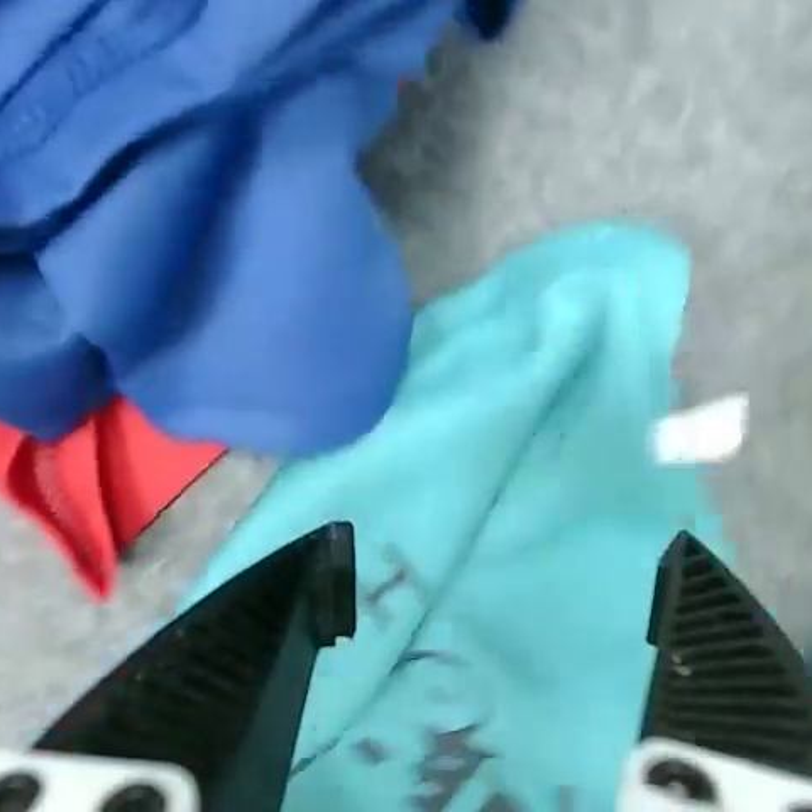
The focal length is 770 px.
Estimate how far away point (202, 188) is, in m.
0.136
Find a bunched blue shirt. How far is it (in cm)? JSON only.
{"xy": [163, 254], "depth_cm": 14.1}
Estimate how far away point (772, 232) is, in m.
0.181
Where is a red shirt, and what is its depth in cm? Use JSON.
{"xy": [76, 481], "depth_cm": 18.6}
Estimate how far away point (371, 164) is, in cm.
17.5
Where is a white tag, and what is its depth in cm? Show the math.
Position in the image: (704, 428)
Edges: (654, 451), (749, 420)
Size in pixels = √((749 - 654)² + (451 - 420)²) = 100 px
Real size ≈ 2.6 cm
Distance from the camera = focal length × real size / size in pixels = 770 × 2.6 / 100 = 20.0 cm
